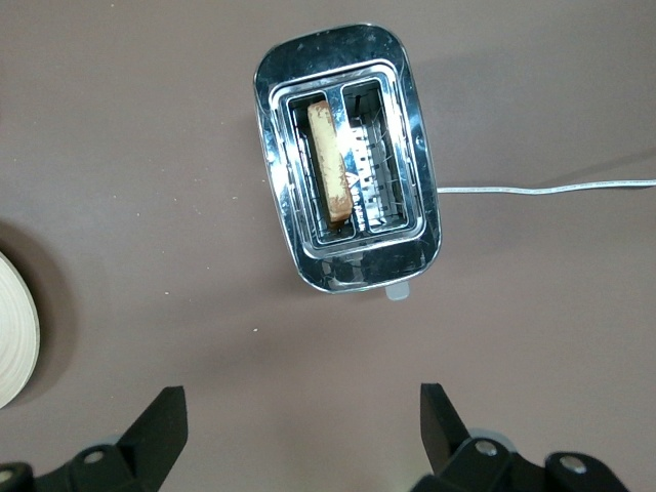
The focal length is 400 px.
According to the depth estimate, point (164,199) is 565 mm from the camera.
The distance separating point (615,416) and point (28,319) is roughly 873 mm.
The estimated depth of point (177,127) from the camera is 552 mm.
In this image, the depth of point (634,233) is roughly 546 mm.
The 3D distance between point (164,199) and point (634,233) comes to 662 mm.
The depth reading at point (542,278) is 559 mm.
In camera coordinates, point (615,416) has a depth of 581 mm.
